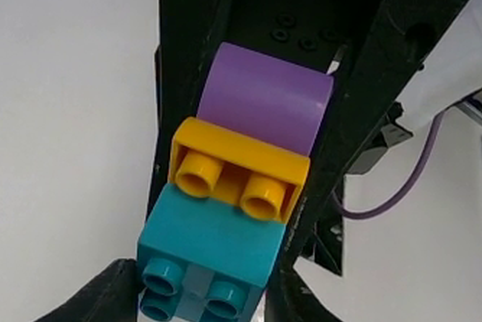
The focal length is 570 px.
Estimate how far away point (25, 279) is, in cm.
38.8
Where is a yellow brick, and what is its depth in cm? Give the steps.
Pixel: (233, 168)
Endpoints: (225, 201), (247, 136)
Size in the image = √((247 - 225)² + (201 - 136)²) = 69 px
Real size ≈ 1.7 cm
Depth = focal length · real size / size in the image = 570 · 1.7 / 69 = 14.0 cm
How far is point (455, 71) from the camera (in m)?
0.436
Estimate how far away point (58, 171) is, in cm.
43.6
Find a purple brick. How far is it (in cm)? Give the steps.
Pixel: (266, 98)
Endpoints: (208, 79), (322, 117)
Size in the image = √((322 - 208)² + (117 - 79)²) = 120 px
Real size ≈ 3.0 cm
Depth = focal length · real size / size in the image = 570 · 3.0 / 120 = 14.2 cm
